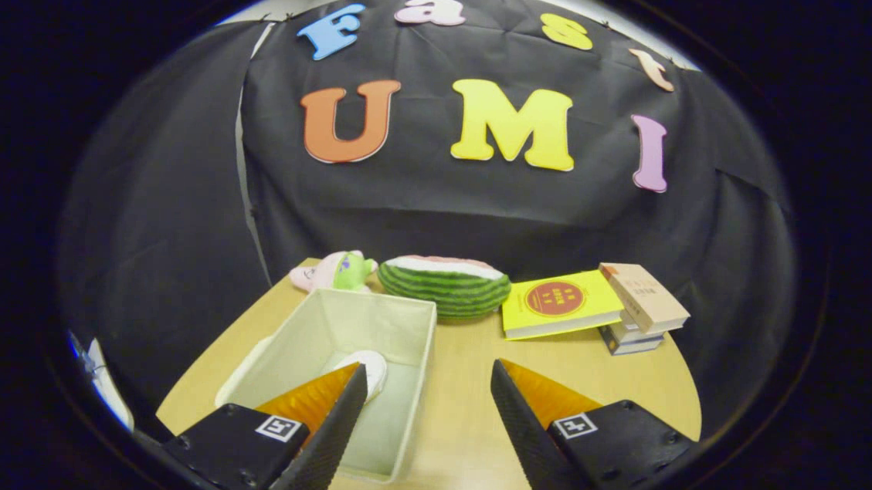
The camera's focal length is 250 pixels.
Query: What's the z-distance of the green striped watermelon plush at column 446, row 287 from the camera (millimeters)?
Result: 480
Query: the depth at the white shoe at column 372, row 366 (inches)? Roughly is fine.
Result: 14
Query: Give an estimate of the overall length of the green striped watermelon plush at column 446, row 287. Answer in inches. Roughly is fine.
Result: 11
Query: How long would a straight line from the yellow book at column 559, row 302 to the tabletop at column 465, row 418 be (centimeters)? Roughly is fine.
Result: 34
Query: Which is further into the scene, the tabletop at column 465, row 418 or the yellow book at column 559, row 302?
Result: yellow book
